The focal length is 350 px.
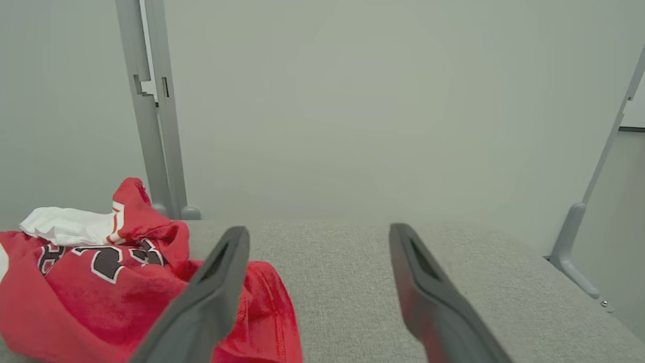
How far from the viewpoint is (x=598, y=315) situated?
0.335 meters

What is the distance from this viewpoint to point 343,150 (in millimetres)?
738

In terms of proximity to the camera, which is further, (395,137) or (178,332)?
(395,137)

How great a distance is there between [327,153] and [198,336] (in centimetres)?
67.2

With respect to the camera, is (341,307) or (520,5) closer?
(341,307)

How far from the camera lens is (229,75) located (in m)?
0.653

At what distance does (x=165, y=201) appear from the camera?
738mm

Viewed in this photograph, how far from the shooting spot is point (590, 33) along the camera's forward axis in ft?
2.368

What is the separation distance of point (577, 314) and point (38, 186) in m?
0.914

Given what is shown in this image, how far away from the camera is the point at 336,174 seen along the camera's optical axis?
0.756 meters

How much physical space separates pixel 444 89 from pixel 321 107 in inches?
9.73

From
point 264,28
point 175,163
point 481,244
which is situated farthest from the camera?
point 175,163

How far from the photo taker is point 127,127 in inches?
26.53

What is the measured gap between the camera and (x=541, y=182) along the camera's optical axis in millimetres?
838

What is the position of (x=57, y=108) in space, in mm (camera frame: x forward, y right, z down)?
(642, -502, -140)

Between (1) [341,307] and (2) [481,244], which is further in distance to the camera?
(2) [481,244]

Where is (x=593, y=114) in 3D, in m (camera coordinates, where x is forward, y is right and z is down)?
(0.790, 0.592, -0.146)

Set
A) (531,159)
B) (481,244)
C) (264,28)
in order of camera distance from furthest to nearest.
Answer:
(531,159), (264,28), (481,244)

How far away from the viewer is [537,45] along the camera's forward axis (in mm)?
714

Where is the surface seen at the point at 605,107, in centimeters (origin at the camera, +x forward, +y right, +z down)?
(78.8, 61.6, -16.0)

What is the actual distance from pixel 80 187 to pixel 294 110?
1.562 feet

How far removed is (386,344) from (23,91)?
0.764m
